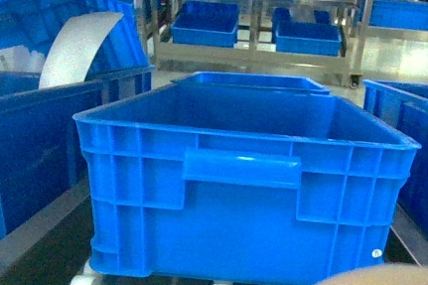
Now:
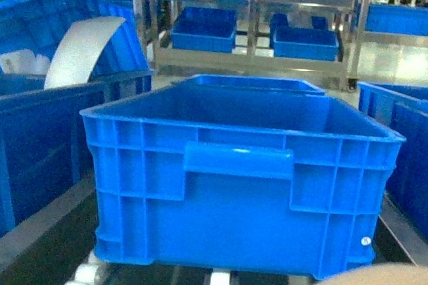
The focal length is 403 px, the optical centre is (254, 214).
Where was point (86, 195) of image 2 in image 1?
[81, 201]
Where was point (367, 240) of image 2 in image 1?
[378, 252]
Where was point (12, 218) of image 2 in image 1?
[2, 226]
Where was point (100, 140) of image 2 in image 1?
[95, 146]
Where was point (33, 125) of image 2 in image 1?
[25, 127]
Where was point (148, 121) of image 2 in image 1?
[145, 126]
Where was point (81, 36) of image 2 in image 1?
[78, 32]
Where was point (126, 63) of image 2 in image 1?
[125, 59]
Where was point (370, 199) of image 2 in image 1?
[382, 209]
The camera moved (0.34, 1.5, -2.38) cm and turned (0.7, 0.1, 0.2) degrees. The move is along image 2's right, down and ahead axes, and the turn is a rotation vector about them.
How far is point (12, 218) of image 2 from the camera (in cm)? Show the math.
In image 1: (2, 226)
Lens distortion: small
With the camera's turn undone = (2, 226) rotated by (-0.7, -0.1, -0.2) degrees = (1, 232)
Disparity in y = 232 - 218 = 14 px
Pixels from centre = 232 - 214 = 18 px
Depth = (focal length * move down - pixels from centre * move ahead) / disparity = (403 * 1.5 - 18 * (-2.38)) / 14 = (604.5 - (-42.84)) / 14 = 647.34 / 14 = 46.2 cm
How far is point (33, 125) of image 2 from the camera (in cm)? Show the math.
In image 1: (25, 127)
Lens distortion: small
With the camera's turn undone = (25, 127) rotated by (-0.7, -0.1, -0.2) degrees = (24, 133)
Disparity in x = 24 - 33 = -9 px, too small to triangulate
Depth: about 50.2 cm
